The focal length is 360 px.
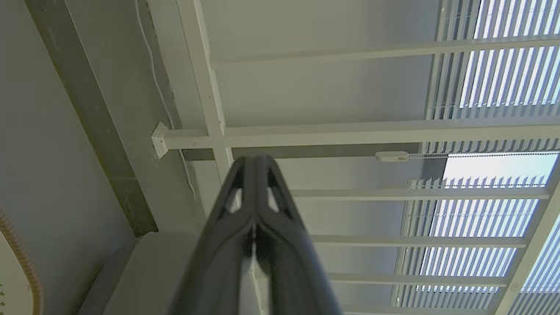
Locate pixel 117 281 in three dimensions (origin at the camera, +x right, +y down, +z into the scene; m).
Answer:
(-0.316, 0.243, 0.677)

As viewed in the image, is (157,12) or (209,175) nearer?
(157,12)

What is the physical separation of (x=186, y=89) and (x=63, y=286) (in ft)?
1.982

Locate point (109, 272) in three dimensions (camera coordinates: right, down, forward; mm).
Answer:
(-351, 238, 711)

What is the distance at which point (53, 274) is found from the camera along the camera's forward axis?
0.624 meters

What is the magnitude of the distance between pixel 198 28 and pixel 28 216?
47.8 cm

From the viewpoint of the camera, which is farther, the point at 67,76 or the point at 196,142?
the point at 196,142

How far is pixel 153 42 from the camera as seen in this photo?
0.914m

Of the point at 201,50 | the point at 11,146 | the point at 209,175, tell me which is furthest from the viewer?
the point at 209,175

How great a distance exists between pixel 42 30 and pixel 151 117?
337 millimetres

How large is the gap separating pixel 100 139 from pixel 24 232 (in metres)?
0.248

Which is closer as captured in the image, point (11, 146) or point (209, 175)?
point (11, 146)

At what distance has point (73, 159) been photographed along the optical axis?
68.8 cm

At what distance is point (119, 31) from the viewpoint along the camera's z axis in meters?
0.737

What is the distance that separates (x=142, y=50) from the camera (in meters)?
0.839

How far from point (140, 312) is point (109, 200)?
305 millimetres

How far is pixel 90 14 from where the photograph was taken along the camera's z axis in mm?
632

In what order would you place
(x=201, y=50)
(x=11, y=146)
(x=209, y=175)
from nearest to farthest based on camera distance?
1. (x=11, y=146)
2. (x=201, y=50)
3. (x=209, y=175)

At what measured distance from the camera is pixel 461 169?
3.486 ft

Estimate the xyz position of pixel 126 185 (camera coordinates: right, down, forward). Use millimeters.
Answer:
(-364, 65, 819)

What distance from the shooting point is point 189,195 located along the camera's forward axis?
3.723 ft

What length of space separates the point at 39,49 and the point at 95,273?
0.479 metres

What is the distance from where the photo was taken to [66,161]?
26.24 inches
